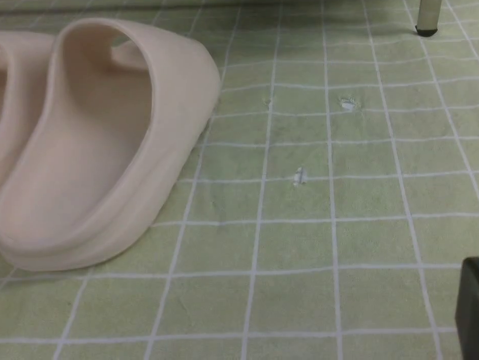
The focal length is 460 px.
Prompt: What depth would a depth sensor at the camera report for the cream slides? Answer in centimeters. Return JSON.
Response: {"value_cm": 33.9}

Prompt: What depth would a depth sensor at the camera report for the green checked cloth? Answer in centimeters. Return JSON.
Response: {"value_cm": 26.0}

Prompt: So how long's the cream slides? Answer in centimeters. Return JSON.
Response: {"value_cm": 18.5}

